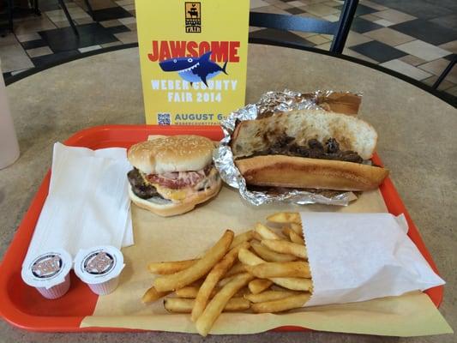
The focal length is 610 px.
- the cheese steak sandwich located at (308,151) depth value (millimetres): 747
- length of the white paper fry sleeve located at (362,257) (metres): 0.140
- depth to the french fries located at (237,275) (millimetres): 614
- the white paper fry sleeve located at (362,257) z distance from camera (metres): 0.614
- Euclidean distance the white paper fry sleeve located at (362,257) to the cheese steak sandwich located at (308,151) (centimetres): 17.7
